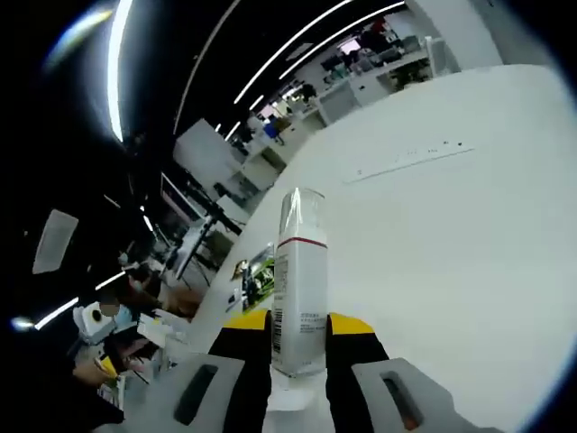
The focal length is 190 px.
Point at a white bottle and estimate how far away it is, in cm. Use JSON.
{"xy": [299, 270], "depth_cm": 10.2}
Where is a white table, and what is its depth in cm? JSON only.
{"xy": [452, 225], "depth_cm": 17.4}
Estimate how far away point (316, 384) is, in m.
0.161
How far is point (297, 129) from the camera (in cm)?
237.1
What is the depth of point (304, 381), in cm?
17.3
